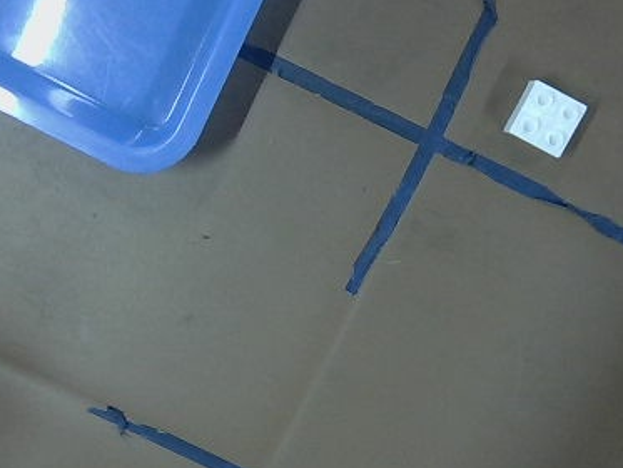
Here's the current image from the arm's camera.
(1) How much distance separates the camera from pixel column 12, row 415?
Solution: 19.6in
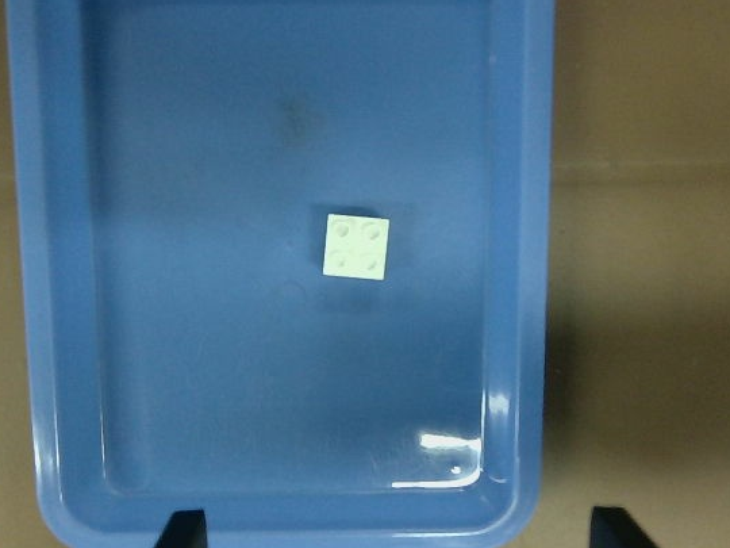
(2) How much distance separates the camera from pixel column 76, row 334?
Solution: 13.2in
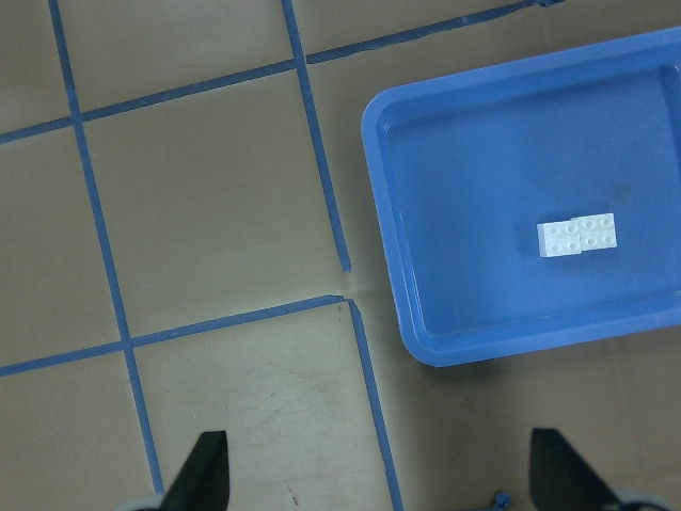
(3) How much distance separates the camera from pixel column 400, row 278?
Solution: 18.3in
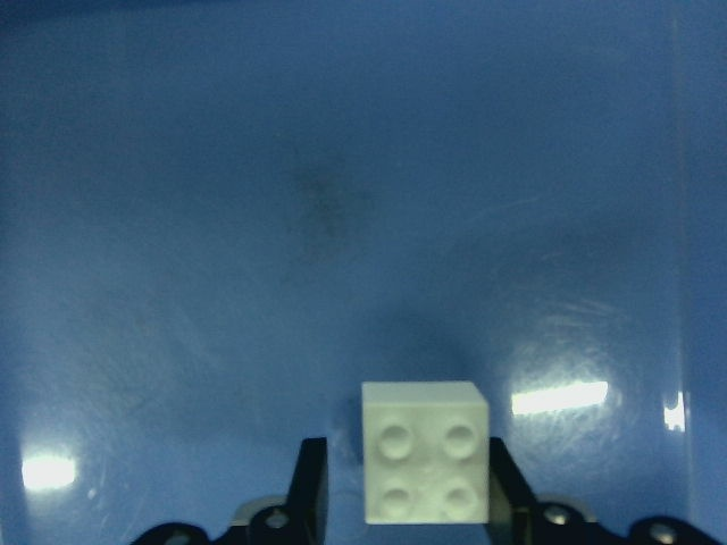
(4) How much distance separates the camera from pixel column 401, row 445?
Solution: 5.3in
